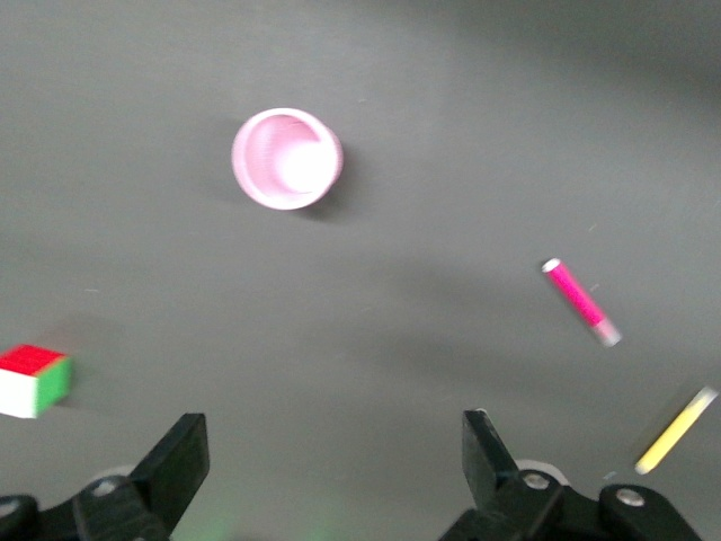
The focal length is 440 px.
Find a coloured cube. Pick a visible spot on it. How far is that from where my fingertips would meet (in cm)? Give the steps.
Where the fingertips would meet: at (336, 440), depth ≈ 16.4 cm
Coloured cube: at (30, 381), depth ≈ 51.5 cm
Ahead = object depth - fingertip depth = 51.5 - 16.4 = 35.1 cm
Right of the fingertips ≈ -38.6 cm
Down from the fingertips ≈ 6.4 cm
Straight-line distance = √(ahead² + right² + down²) = √(35.1² + (-38.6)² + 6.4²) = 52.6 cm
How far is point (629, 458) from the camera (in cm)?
56.9
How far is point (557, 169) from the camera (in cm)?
47.9
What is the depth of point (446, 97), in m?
0.464
